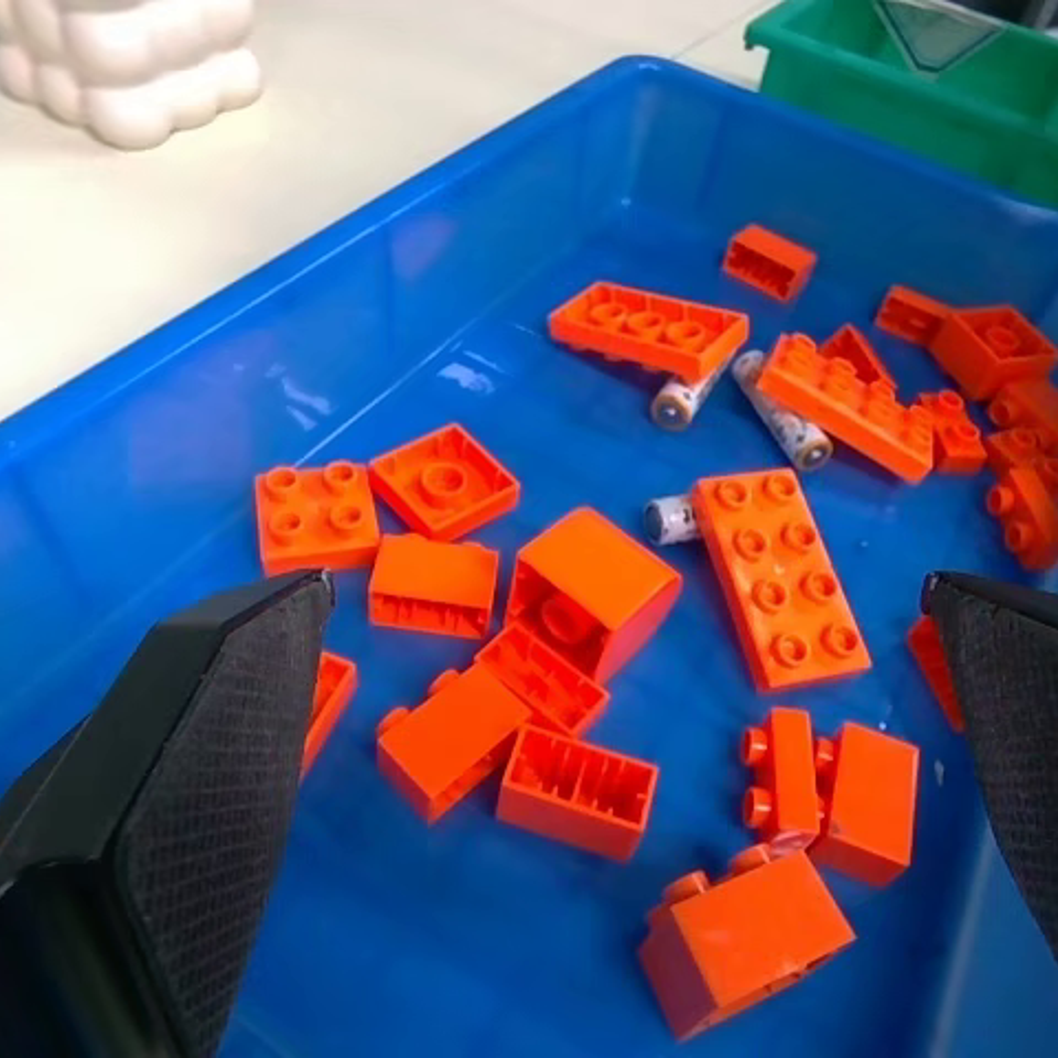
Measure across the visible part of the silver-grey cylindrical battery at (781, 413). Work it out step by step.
True size ~ 4.7 cm
Edge pixels: (738, 357), (821, 465)
Apparent size = sqrt((821 - 738)**2 + (465 - 357)**2) = 136 px
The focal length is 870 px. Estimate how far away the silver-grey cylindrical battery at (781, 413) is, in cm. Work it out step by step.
Distance from the camera = focal length * true size / apparent size = 870 * 4.7 / 136 = 30.1 cm
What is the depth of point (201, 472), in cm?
21.7
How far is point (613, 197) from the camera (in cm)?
36.4
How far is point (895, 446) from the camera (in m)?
0.27
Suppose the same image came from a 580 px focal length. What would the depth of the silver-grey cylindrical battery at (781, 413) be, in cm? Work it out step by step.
Distance from the camera = focal length * true size / apparent size = 580 * 4.7 / 136 = 20.0 cm
